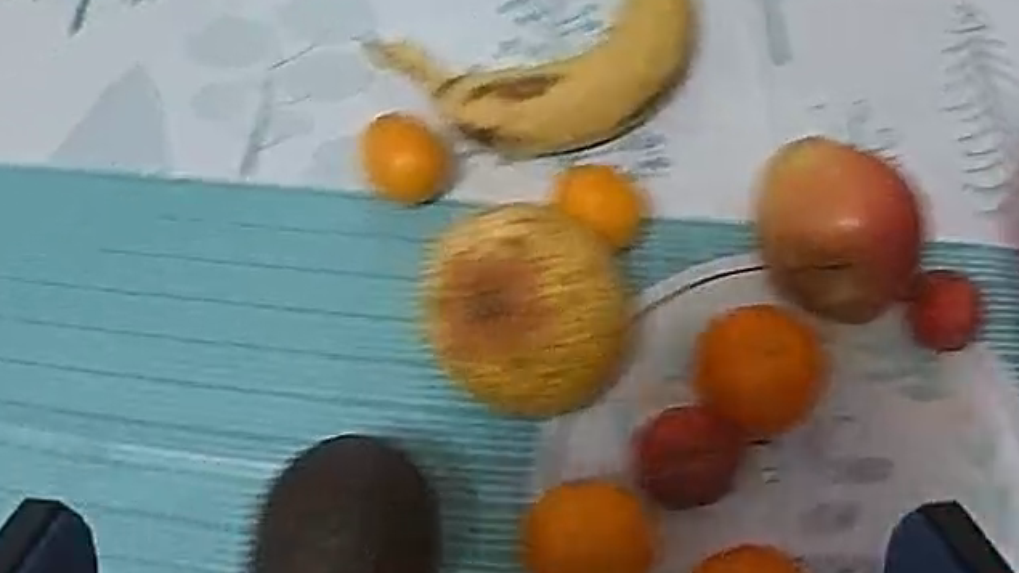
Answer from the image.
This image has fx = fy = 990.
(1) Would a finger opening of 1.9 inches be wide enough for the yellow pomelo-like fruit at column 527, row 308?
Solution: no
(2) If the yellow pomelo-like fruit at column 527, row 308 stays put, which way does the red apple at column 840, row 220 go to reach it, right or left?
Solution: left
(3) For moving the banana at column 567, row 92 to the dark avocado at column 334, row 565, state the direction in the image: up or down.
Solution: down
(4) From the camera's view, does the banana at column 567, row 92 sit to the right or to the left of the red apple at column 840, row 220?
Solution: left
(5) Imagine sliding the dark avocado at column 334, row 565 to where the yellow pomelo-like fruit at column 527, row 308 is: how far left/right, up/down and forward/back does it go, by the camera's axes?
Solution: right: 2.2 inches, up: 2.8 inches, forward: 1.5 inches
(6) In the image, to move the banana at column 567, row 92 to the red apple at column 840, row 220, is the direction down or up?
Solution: down
